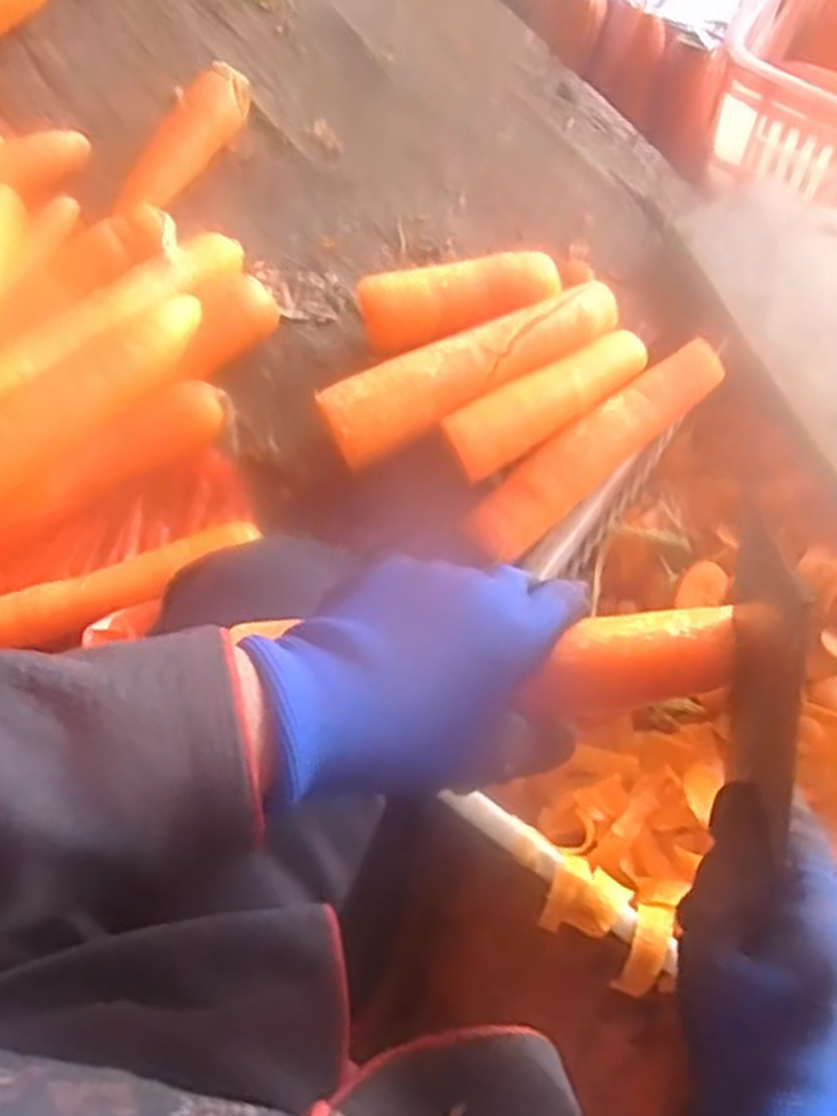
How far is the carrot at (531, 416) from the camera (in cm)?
60.4
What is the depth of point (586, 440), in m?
0.582
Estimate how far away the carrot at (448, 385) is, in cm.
60.8
